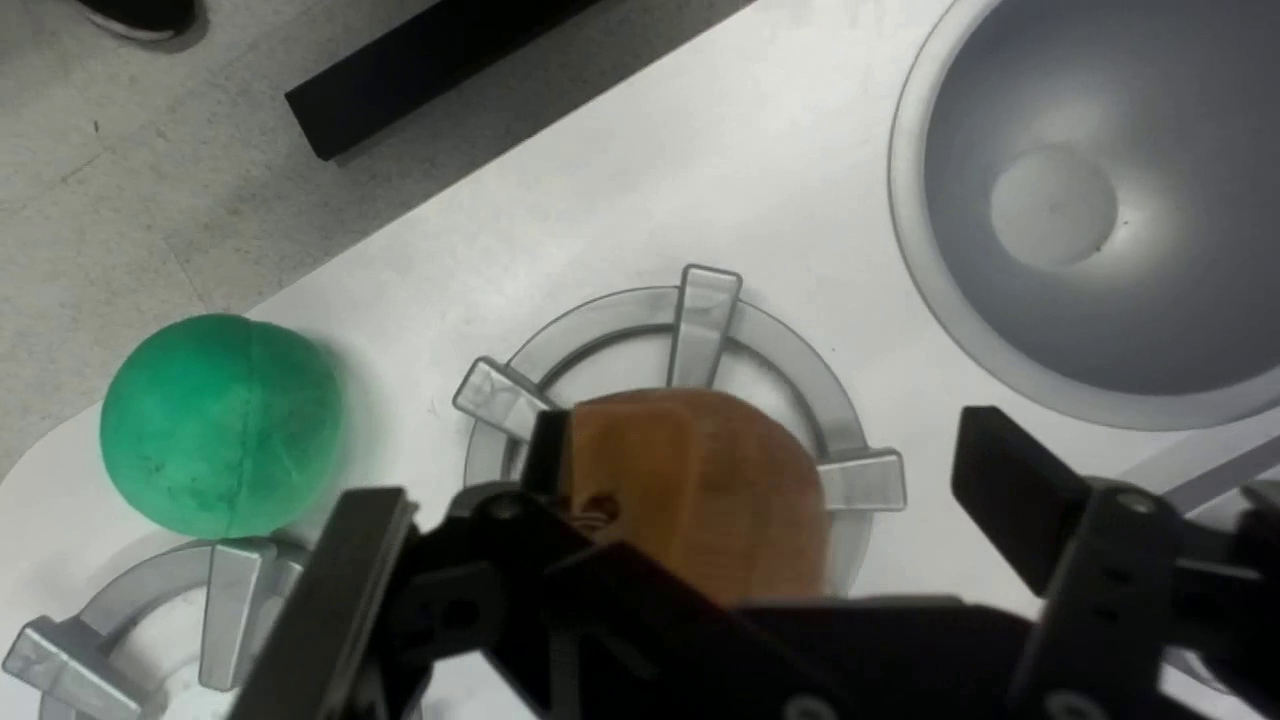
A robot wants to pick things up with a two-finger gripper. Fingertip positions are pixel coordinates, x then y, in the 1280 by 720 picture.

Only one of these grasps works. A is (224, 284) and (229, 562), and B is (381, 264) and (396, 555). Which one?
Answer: A

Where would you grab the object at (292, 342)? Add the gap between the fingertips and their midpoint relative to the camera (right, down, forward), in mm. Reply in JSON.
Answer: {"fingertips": [[236, 566], [241, 278]], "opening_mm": 88, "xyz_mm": [-123, 18, 225]}

